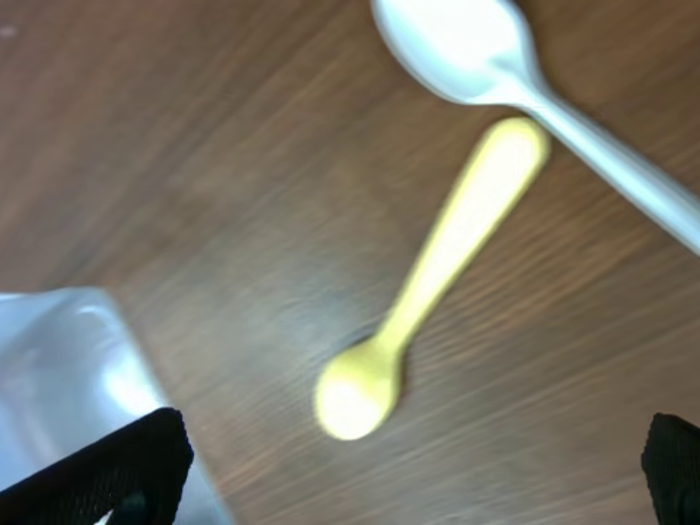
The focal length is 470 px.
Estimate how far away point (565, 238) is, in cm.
17.5
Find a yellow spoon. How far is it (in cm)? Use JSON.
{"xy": [359, 379], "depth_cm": 20.0}
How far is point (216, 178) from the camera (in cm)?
22.4
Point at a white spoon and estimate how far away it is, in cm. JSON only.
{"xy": [460, 44], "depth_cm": 17.0}
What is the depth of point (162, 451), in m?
0.086
